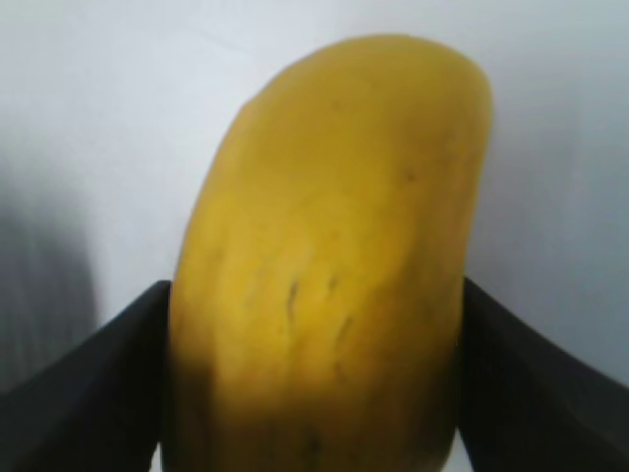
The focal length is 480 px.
Q1. How far is the point at (17,45) from where the picture was taken? Answer in cm.
A1. 12.6

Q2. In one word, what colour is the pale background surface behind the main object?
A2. White

Q3. What distance is the point at (102,109) from the camera at? Answer in cm.
A3. 12.8

Q4. Tell me the distance between the point at (102,109) and the mango at (323,246). Answer in cm.
A4. 8.5

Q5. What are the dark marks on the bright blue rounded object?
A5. The rounded object is yellow, not blue, and its dark marks look like small spots or streaks.

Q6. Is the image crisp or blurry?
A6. The image is blurry, with soft edges and little fine detail.

Q7. How much distance separates the camera from the mango at (323,246)? Answer in cm.
A7. 7.6

